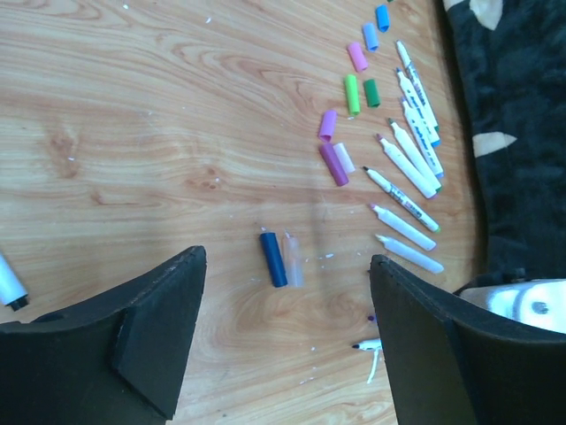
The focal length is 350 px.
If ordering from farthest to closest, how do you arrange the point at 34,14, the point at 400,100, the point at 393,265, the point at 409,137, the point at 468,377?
the point at 400,100 > the point at 409,137 > the point at 34,14 > the point at 393,265 > the point at 468,377

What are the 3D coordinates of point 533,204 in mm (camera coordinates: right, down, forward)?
(305, -14, 424)

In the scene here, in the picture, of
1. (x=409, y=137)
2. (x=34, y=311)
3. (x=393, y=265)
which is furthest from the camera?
(x=409, y=137)

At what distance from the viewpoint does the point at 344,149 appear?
328 millimetres

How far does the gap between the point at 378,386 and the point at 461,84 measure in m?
0.486

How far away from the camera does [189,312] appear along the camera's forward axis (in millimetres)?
127

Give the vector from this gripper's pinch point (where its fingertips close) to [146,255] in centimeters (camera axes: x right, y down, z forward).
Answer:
(-8.7, 0.6, 6.3)

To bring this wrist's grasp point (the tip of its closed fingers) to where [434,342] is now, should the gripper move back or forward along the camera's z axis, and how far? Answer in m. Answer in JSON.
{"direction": "back", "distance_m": 0.067}

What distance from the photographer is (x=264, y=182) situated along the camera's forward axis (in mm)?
279

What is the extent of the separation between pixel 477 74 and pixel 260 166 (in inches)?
15.50

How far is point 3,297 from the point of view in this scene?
0.531 feet

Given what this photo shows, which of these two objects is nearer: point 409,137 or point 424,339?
point 424,339

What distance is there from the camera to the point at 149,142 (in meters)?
0.229

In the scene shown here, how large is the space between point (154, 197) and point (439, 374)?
19.4 cm

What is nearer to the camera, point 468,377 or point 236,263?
point 468,377

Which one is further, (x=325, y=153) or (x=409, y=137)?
(x=409, y=137)

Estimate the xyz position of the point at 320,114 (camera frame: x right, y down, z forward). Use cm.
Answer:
(3.1, -9.8, 33.6)

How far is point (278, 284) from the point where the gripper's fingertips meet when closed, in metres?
0.115

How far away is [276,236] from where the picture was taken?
0.897 ft

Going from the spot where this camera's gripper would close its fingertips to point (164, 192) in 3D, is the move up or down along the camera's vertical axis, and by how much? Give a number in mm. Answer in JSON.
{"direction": "up", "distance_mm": 34}

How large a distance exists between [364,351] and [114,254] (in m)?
0.222

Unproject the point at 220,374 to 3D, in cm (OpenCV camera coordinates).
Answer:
(-4.4, 10.4, 22.5)

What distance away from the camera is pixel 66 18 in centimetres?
21.3

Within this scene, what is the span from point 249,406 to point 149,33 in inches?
10.63

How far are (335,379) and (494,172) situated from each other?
1.175 feet

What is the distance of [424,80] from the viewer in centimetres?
48.2

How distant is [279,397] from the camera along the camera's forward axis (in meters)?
0.247
